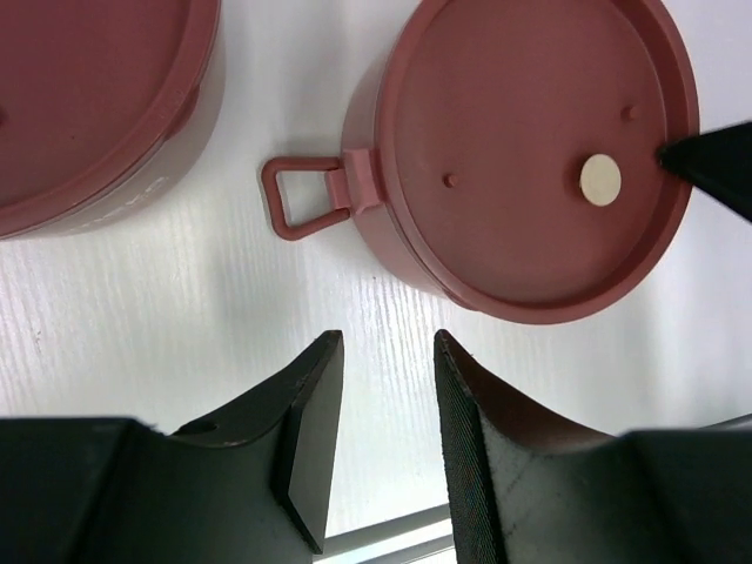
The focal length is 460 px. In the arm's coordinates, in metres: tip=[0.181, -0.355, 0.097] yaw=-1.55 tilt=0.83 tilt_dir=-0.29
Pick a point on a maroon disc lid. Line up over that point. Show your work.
Maroon disc lid: pixel (100, 75)
Going straight down, the gripper lands at: (332, 307)
Offset right in the image ≈ -0.076 m
Offset up in the image ≈ 0.074 m
Image right, in the arm's axes = (cos(yaw), sin(yaw)) = (cos(-1.55), sin(-1.55)) = (0.021, -1.000)
Image up, in the arm's axes = (-sin(yaw), cos(yaw)) = (1.000, 0.021)
Move = offset right × image right + offset up × image up = -0.076 × (0.021, -1.000) + 0.074 × (1.000, 0.021) = (0.072, 0.078) m
New position = tip + move = (0.181, -0.355) + (0.072, 0.078) = (0.253, -0.277) m
Length of the move = √(0.072² + 0.078²) = 0.106 m
Already lined up (within 0.02 m)? 0.106 ≥ 0.02, so no
